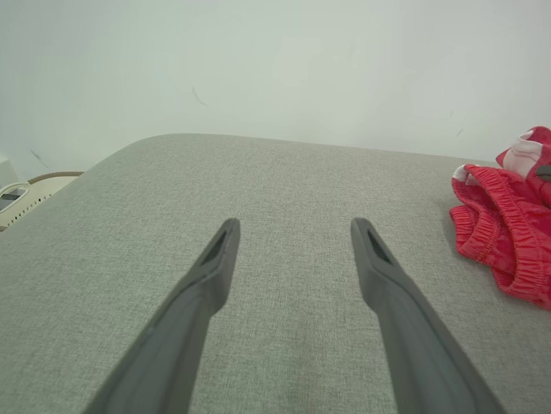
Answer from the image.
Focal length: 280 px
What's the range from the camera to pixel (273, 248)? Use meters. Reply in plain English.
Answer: From where the picture was taken, pixel (273, 248) is about 0.222 meters away.
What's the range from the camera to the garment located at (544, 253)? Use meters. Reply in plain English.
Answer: From where the picture was taken, the garment located at (544, 253) is about 0.172 meters away.
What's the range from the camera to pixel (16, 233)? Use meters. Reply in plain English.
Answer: From where the picture was taken, pixel (16, 233) is about 0.259 meters away.
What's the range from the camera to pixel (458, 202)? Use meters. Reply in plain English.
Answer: From where the picture was taken, pixel (458, 202) is about 0.275 meters away.
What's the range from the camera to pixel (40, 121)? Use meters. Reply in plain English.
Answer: From where the picture was taken, pixel (40, 121) is about 0.635 meters away.
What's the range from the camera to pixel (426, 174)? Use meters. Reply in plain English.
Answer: From where the picture was taken, pixel (426, 174) is about 0.327 meters away.
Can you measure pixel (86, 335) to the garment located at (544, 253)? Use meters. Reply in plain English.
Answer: The distance separating pixel (86, 335) and the garment located at (544, 253) is roughly 0.298 meters.
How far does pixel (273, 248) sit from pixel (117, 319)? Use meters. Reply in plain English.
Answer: The direct distance between pixel (117, 319) and pixel (273, 248) works out to 0.113 meters.
